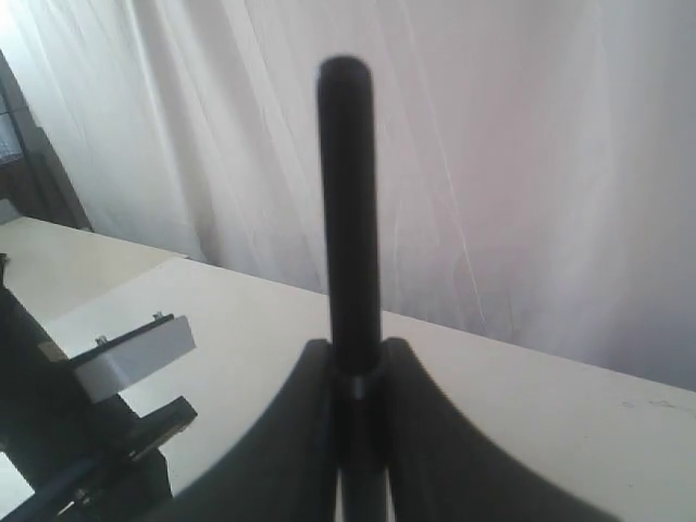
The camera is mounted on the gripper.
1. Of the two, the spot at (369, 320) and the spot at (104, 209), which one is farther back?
The spot at (104, 209).
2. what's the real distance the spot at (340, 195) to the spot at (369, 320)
Approximately 2.3 cm.
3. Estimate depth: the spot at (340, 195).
Approximately 8.8 cm.
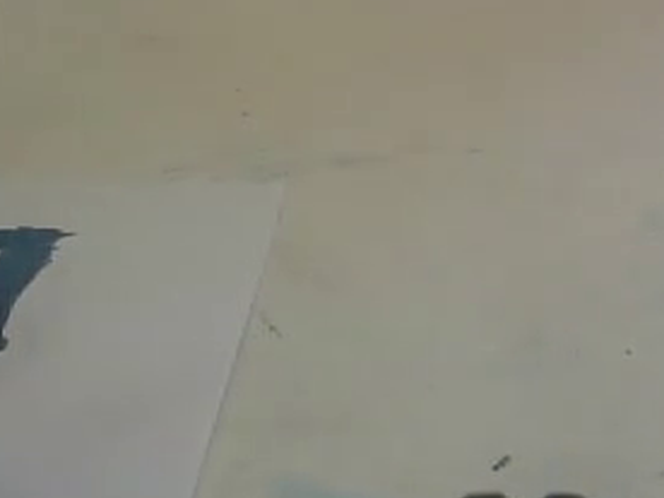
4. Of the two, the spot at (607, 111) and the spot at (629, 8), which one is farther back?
The spot at (629, 8).
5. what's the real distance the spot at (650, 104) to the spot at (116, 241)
Approximately 24.0 cm.
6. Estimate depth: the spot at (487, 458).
Approximately 34.8 cm.
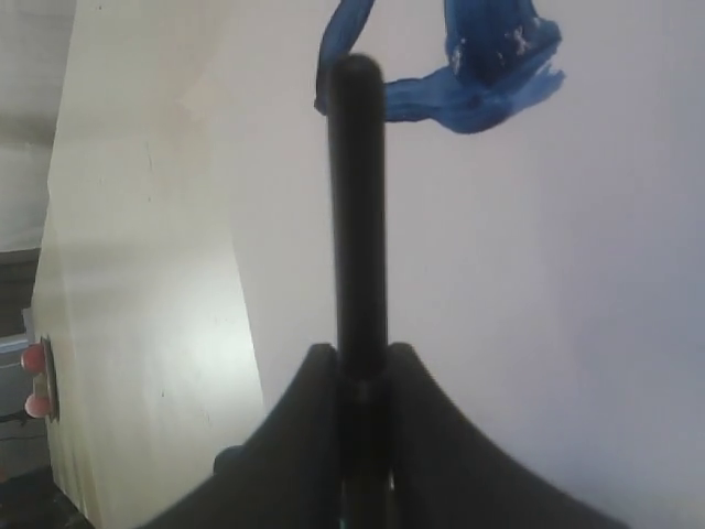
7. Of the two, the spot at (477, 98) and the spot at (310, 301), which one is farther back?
The spot at (310, 301).
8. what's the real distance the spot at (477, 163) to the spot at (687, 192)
Approximately 5.3 cm.
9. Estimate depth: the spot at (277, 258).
Approximately 25.8 cm.
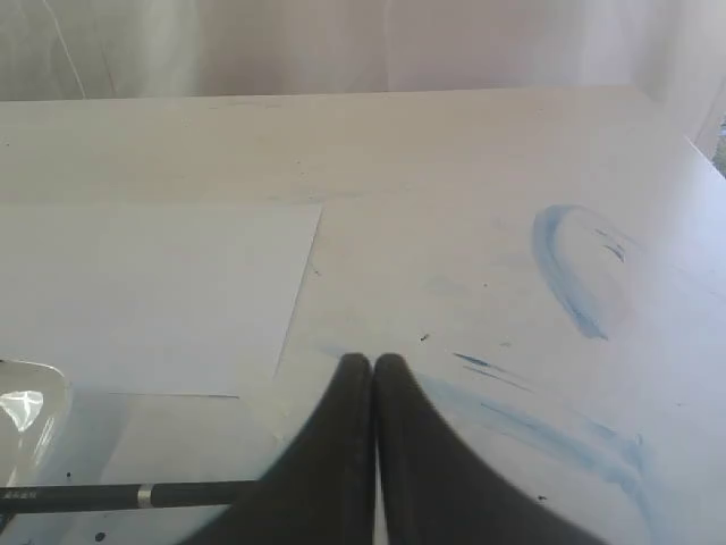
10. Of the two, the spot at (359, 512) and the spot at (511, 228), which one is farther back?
The spot at (511, 228).
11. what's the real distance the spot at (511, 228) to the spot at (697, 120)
Approximately 50.0 cm.
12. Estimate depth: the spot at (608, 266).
Approximately 39.6 cm.
